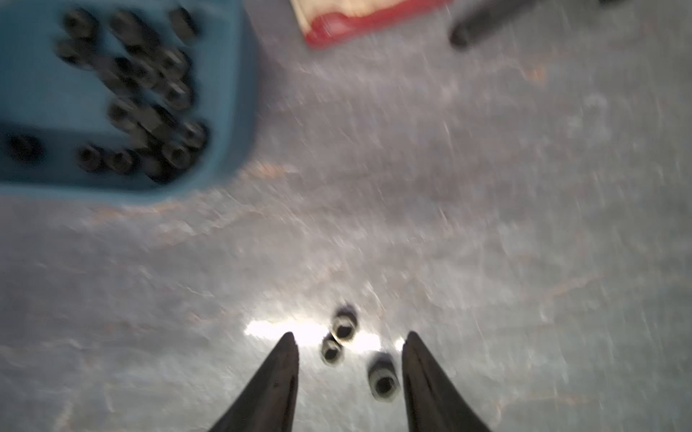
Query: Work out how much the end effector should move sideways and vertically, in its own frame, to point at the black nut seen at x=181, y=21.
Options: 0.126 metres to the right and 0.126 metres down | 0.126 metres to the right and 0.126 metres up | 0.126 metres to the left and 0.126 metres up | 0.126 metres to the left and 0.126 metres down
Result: 0.126 metres to the left and 0.126 metres up
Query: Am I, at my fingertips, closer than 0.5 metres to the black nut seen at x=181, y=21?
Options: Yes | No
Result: Yes
